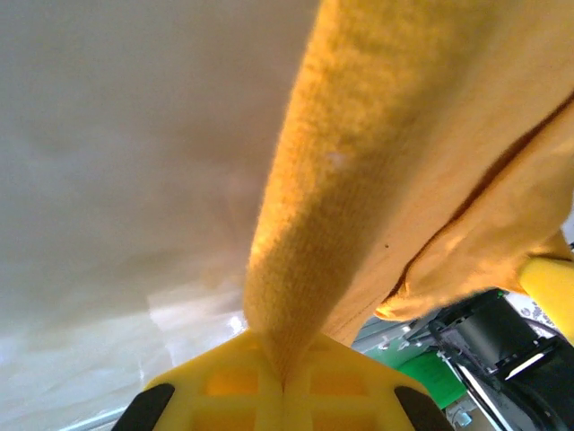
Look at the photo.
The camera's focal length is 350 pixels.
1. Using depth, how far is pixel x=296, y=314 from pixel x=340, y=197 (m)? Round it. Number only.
0.03
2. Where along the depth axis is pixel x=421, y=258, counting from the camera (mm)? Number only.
132
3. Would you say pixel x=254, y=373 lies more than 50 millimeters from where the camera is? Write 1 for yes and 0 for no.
1
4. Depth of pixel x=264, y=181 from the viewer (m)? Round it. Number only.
0.07
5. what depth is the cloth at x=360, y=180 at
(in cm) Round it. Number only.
6
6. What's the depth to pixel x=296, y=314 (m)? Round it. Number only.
0.07
